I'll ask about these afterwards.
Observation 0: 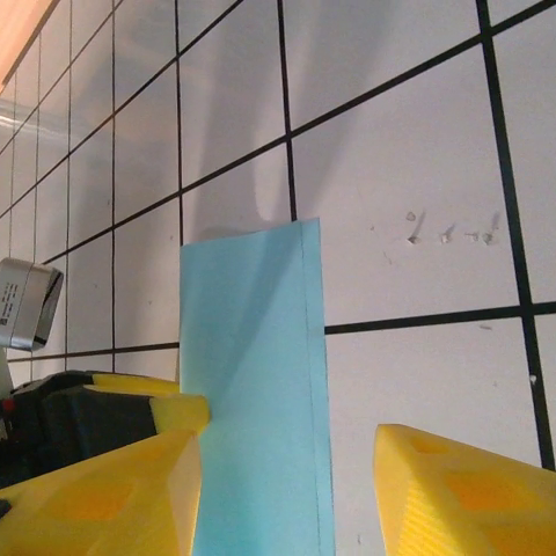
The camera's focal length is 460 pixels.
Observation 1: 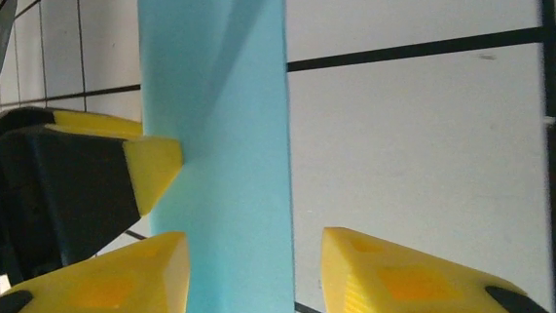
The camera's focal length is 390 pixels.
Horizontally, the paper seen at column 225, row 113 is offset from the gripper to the left.
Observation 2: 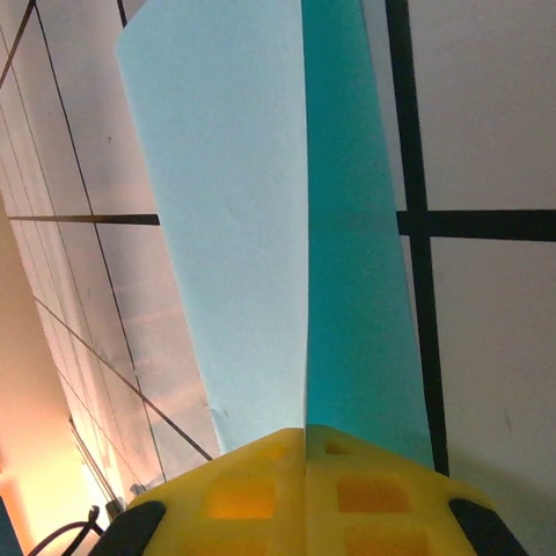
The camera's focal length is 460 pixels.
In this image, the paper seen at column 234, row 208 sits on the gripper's left.
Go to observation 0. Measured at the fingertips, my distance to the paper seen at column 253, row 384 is fifteen centimetres.
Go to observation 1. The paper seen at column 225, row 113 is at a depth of nineteen centimetres.
